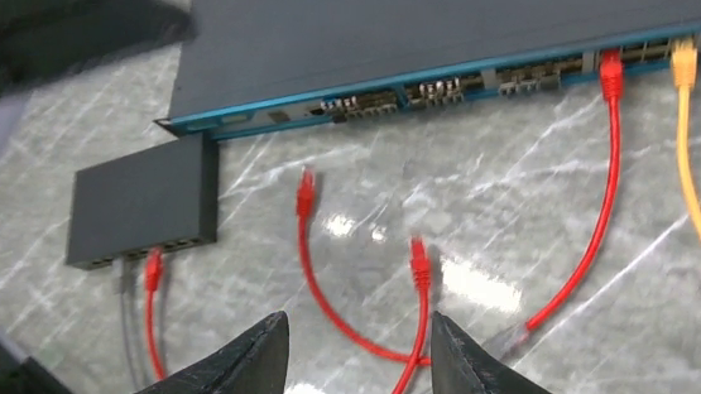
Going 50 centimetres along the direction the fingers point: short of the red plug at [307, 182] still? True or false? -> False
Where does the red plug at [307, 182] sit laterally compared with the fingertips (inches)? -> 2 inches left or so.
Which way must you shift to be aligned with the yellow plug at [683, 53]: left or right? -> Right, as far as I can tell.
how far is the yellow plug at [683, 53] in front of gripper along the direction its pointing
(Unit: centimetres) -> About 21 centimetres.
